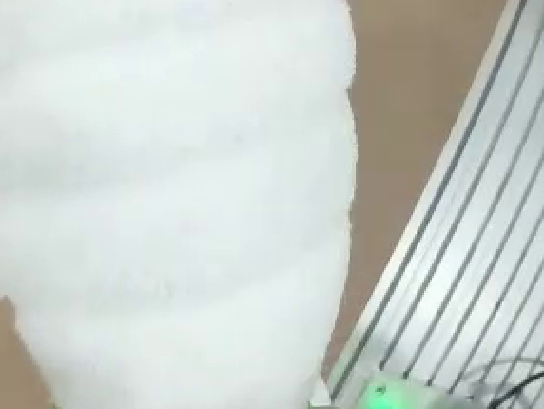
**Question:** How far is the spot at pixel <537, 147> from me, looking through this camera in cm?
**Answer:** approx. 60.2 centimeters

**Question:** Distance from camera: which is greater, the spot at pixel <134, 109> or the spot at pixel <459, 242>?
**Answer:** the spot at pixel <459, 242>

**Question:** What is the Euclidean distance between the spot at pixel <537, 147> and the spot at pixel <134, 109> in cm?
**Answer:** approx. 58.4 centimeters

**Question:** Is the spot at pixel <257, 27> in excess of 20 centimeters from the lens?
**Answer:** no

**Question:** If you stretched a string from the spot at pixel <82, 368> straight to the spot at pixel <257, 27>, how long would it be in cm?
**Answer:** approx. 5.6 centimeters

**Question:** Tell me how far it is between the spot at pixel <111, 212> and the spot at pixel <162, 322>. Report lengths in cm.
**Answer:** approx. 1.8 centimeters

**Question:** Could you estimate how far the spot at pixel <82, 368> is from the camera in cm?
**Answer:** approx. 9.9 centimeters

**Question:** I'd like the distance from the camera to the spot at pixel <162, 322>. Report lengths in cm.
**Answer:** approx. 9.5 centimeters

